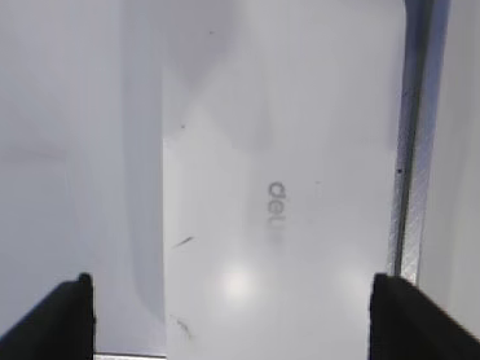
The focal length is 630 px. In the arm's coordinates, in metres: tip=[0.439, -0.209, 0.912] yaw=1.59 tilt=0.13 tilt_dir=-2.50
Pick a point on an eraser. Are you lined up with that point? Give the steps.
Eraser: pixel (282, 187)
Going straight down, the gripper lands at: (237, 224)
Gap right in the picture: about 0.011 m
Gap up in the picture: about 0.011 m
Picture right, in the arm's axes = (cos(yaw), sin(yaw)) = (cos(1.59), sin(1.59)) = (-0.019, 1.000)
Picture up, in the arm's axes = (-sin(yaw), cos(yaw)) = (-1.000, -0.019)
Move = gap right * picture right + gap up * picture up = 0.011 * (-0.019, 1.000) + 0.011 * (-1.000, -0.019) = (-0.011, 0.011) m
Goal = tip + move = (0.439, -0.209) + (-0.011, 0.011) = (0.428, -0.198) m
Distance to move = sqrt((-0.011)^2 + 0.011^2) = 0.016 m
Lined up (within 0.02 m)? 0.016 < 0.02, so yes
